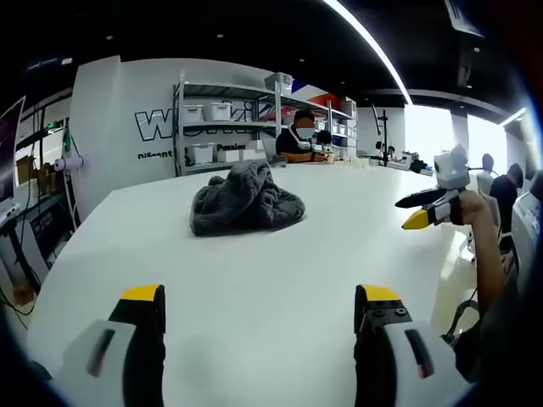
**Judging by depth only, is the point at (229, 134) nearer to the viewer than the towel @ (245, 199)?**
No

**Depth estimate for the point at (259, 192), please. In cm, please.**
Somewhere near 32.9 cm.

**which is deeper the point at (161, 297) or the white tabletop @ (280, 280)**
It's the white tabletop @ (280, 280).

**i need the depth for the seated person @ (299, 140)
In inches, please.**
Depth: 64.7 in.

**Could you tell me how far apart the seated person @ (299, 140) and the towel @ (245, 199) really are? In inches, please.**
About 59.8 in, straight-line.

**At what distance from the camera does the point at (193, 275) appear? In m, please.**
Somewhere near 0.207 m.

